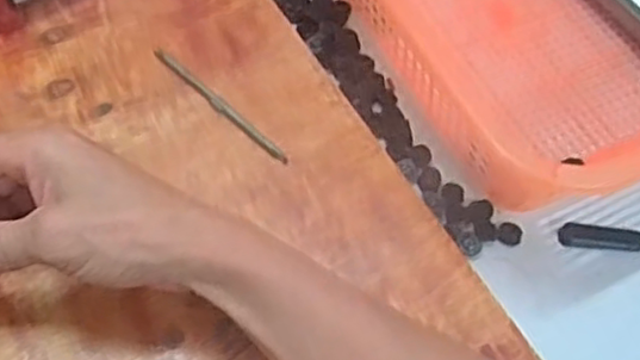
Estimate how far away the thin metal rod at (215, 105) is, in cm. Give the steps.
Opposite edges: (155, 49), (288, 163)
Actual size ≈ 10.8 cm
Apparent size = √((288 − 155)² + (163 − 49)²) = 175 px
Focal length ≈ 800 px
Distance from the camera = focal length × actual size / apparent size = 800 × 10.8 / 175 = 49.4 cm
